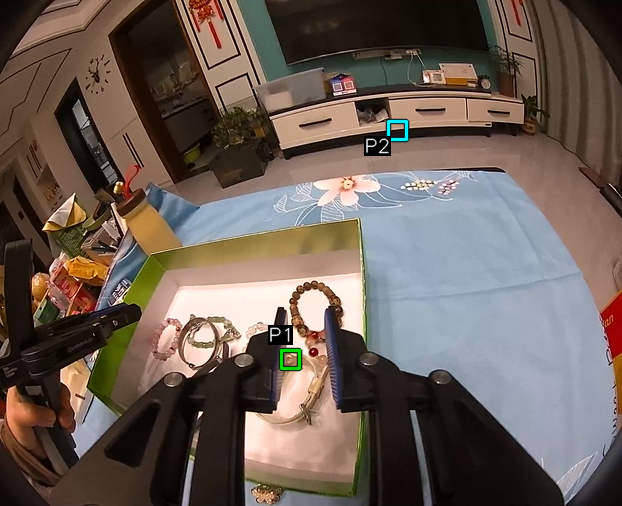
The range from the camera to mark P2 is 148.8 cm.
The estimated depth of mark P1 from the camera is 18.4 cm.
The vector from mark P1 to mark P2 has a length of 176.2 cm.
